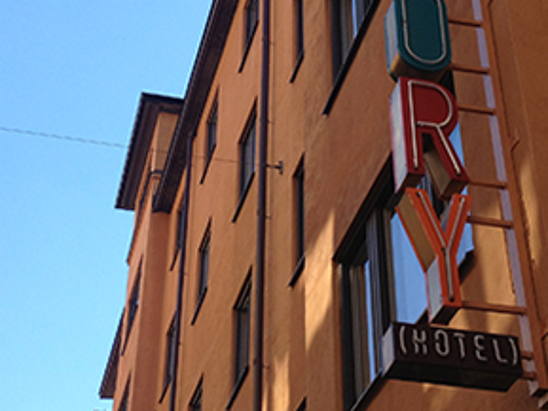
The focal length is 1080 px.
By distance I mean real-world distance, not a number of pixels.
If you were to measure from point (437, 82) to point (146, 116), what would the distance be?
24.9 m

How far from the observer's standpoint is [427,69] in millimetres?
7678

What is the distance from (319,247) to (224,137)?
35.9ft

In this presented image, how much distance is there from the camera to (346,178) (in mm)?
10921

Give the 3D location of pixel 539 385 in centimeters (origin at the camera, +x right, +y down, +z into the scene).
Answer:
(150, 101, 627)

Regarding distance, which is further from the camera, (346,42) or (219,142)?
(219,142)

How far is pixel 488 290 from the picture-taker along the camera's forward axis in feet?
24.3

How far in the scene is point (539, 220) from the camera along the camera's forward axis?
662 cm

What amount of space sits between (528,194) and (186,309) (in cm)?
1725

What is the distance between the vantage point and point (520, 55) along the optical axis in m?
7.26

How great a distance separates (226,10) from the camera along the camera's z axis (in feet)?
78.7

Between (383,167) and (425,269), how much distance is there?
270 cm

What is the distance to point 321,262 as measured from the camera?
1149 cm

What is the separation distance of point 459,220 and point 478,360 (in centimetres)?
108

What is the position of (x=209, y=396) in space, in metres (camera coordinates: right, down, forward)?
(-1.14, 3.34, 19.20)

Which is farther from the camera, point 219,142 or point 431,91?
point 219,142

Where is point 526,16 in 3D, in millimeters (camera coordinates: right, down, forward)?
(1755, -1320, 7474)

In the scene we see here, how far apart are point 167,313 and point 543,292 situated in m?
21.0

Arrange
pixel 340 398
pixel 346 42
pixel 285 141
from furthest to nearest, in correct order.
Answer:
1. pixel 285 141
2. pixel 346 42
3. pixel 340 398

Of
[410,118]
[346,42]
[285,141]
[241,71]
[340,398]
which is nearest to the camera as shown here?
[410,118]

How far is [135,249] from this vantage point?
32936 millimetres

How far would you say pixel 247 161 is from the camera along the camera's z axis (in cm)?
2027

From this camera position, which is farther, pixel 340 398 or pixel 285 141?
pixel 285 141
